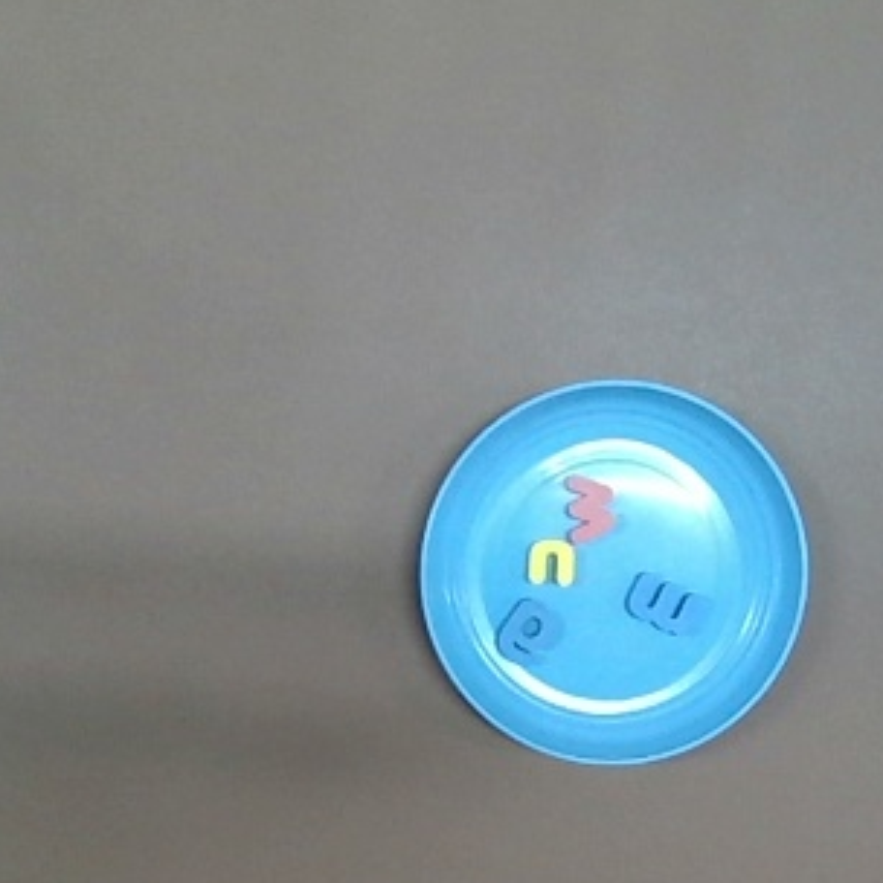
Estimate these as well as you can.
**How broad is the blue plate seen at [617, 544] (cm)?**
I'd estimate 20 cm.

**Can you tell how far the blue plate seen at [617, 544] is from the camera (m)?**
0.59 m.

